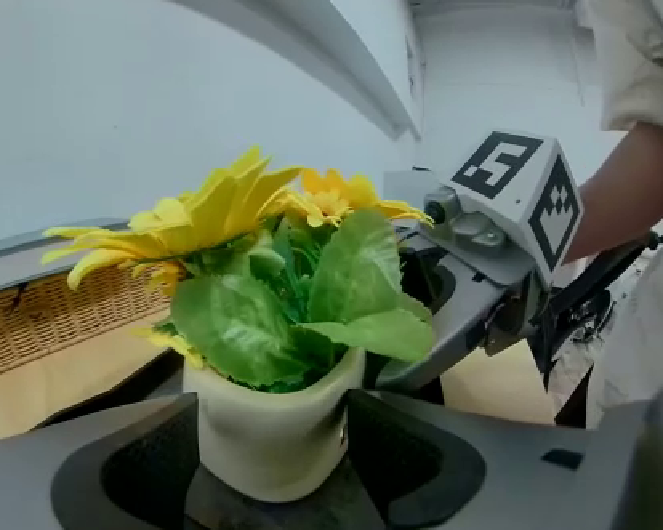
- What's the z-distance of the surface at (476, 212) from the camera? No need to be exact.
- 15 centimeters
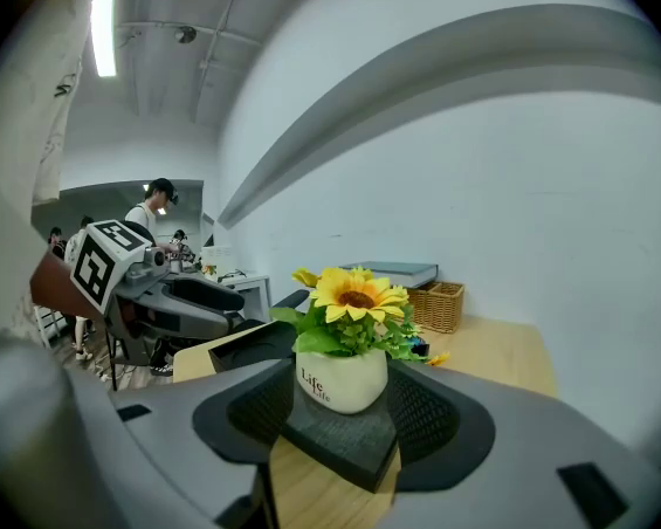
- What's the z-distance of the surface at (493, 314) from the camera? No need to be exact.
- 35 centimeters
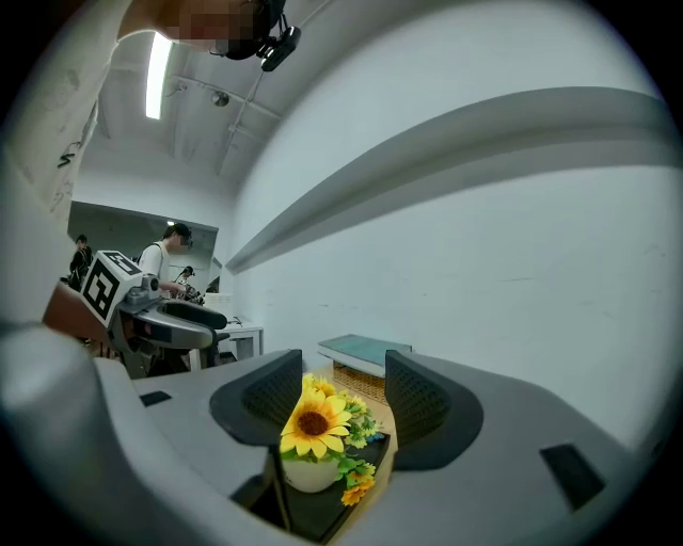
- What's the z-distance of the surface at (359, 314) from the camera? No need to be exact.
- 61 centimeters
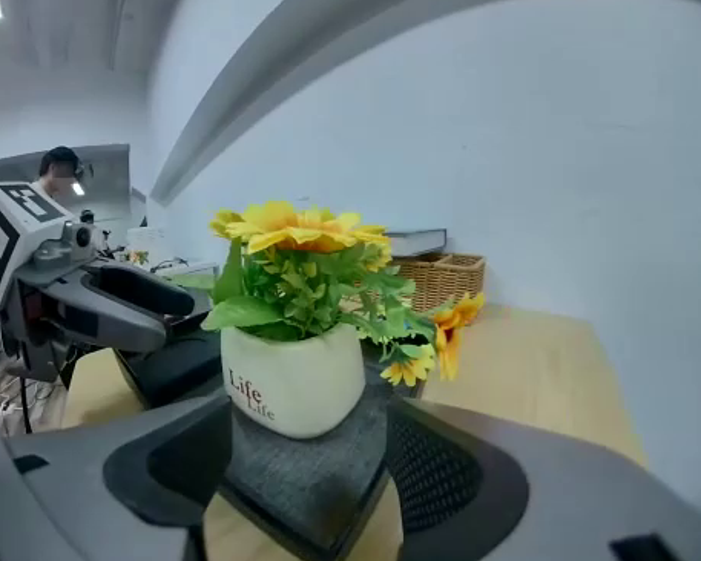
- What's the z-distance of the surface at (187, 334) from the camera? No need to be exact.
- 27 centimeters
